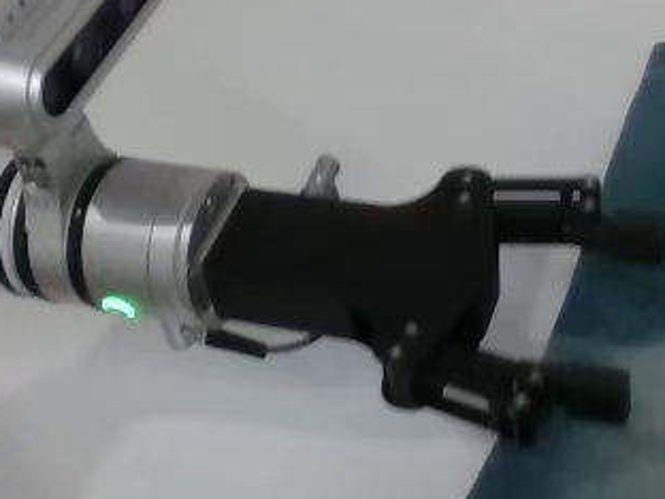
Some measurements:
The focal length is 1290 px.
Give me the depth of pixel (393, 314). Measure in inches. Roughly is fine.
Looks like 17 inches.

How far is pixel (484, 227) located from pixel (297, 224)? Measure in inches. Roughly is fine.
roughly 3 inches

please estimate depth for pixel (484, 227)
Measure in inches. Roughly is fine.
That's 18 inches.

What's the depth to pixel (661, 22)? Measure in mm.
About 637 millimeters from the camera.

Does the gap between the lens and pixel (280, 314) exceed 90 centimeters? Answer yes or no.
no

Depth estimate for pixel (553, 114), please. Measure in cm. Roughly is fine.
The depth is 63 centimeters.

